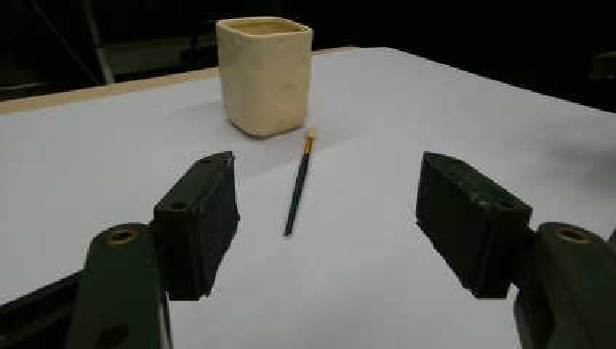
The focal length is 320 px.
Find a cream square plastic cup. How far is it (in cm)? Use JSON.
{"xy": [263, 42], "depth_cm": 28.8}
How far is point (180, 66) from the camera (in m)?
1.669
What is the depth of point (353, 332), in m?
0.182
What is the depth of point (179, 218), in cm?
7.0
